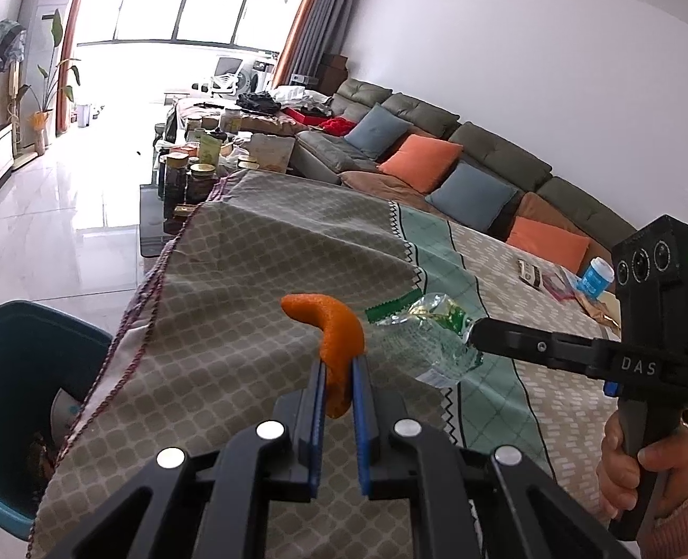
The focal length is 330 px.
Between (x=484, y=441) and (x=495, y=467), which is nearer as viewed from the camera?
(x=495, y=467)

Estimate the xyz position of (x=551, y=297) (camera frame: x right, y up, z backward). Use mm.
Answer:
(327, -28, -436)

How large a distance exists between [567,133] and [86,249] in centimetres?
261.1

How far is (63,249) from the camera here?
1.100 metres

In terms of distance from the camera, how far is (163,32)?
2.888 m

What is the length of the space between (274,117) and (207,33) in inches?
103.99

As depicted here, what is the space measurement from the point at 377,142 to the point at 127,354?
86.06 inches

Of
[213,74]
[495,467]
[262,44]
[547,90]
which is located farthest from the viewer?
[262,44]

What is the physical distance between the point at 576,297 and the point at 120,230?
1.800m

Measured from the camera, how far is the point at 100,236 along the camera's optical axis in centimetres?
126.3

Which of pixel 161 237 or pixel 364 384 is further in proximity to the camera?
pixel 161 237

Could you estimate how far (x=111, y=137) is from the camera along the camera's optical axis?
2259mm

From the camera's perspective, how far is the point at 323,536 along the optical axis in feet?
0.386

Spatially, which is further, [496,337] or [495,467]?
[496,337]

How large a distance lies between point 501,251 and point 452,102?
210.1cm

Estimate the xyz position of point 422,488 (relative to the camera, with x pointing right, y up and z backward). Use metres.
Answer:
(0.017, -0.045, -0.058)

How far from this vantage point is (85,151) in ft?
6.314

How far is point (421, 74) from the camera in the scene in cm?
224.8

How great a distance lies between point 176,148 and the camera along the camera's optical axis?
3.602 feet

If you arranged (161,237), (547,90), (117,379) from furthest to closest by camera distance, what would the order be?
(547,90) → (161,237) → (117,379)

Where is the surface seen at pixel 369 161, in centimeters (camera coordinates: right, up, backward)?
(16.2, 76.1, -200.1)

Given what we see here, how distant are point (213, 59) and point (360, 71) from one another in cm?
180.3

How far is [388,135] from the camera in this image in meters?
2.050
